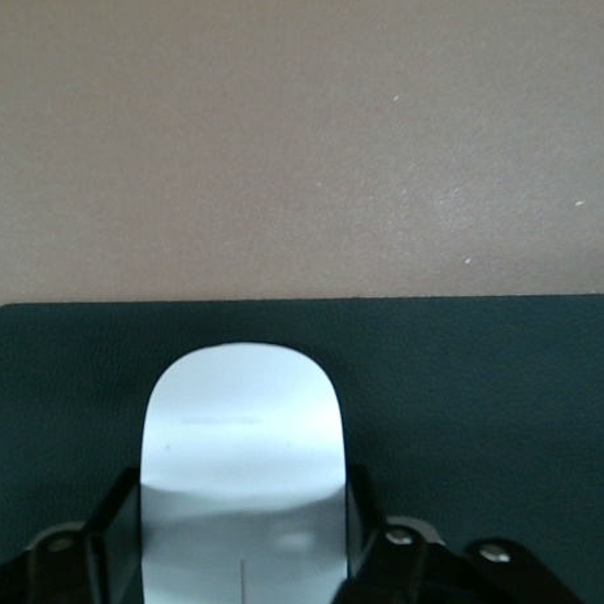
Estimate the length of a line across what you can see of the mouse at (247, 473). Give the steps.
Physical size ≈ 5.7 cm
Opposite edges: (140, 473), (346, 473)
Apparent size = 346 − 140 = 206 px
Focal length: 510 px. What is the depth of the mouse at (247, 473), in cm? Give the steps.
Distance from the camera = focal length × physical size / apparent size = 510 × 5.7 / 206 = 14.1 cm
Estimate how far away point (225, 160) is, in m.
0.15
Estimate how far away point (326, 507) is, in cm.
14.0
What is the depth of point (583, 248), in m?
0.16
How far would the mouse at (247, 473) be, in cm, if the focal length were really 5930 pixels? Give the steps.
Distance from the camera = focal length × physical size / apparent size = 5930 × 5.7 / 206 = 164.1 cm
